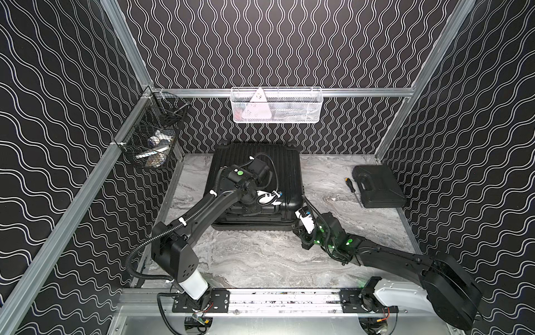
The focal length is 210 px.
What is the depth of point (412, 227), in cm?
97.9
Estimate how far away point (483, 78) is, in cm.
64.8
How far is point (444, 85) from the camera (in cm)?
79.7
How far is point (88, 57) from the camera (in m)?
0.635
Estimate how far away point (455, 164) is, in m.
0.734
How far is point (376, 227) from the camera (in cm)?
94.6
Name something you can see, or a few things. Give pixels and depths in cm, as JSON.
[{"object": "black plastic tool case", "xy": [378, 186], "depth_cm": 102.0}, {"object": "silver items in black basket", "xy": [158, 144], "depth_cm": 87.2}, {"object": "aluminium frame crossbar", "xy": [157, 91], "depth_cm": 92.8}, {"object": "black handled screwdriver", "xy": [349, 182], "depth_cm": 108.2}, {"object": "black wire corner basket", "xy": [148, 140], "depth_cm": 85.6}, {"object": "pink triangular card", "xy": [258, 108], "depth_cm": 88.5}]
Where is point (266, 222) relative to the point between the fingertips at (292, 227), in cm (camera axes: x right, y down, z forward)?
-10.3, -2.5, -0.6
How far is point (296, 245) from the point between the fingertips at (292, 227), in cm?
11.0
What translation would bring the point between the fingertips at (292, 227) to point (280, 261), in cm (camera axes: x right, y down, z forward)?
-4.6, 14.0, 1.5
